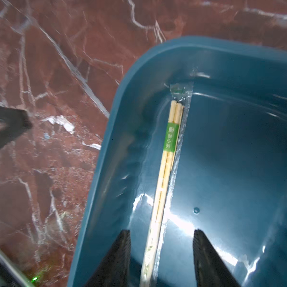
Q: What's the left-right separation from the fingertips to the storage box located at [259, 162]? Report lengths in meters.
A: right: 0.089 m
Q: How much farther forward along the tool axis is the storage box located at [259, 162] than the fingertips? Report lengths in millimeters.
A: 63 mm
